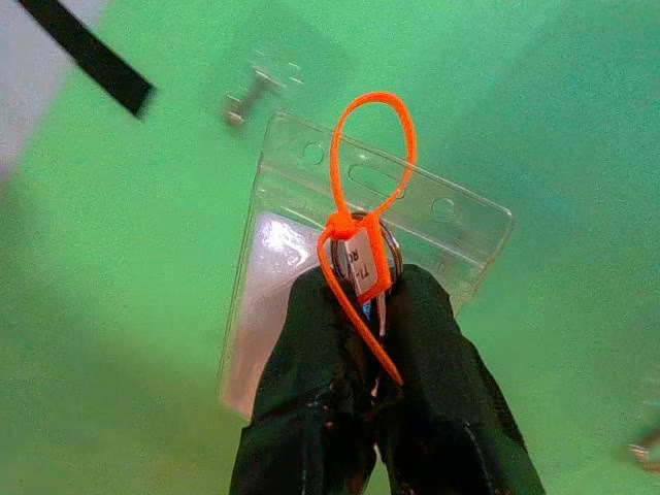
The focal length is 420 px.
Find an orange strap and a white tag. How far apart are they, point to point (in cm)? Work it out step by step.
Orange strap: at (342, 227), depth ≈ 8.5 cm
White tag: at (358, 246), depth ≈ 8.2 cm
Gap in the image plane ≈ 0.5 cm
Depth gap = 8.5 - 8.2 = 0.3 cm
Total distance = sqrt(gap in the image plane^2 + depth gap^2) = sqrt(0.5^2 + 0.3^2) = 0.6 cm
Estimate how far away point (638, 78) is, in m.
0.12
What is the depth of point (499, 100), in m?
0.13
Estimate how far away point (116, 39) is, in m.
0.17
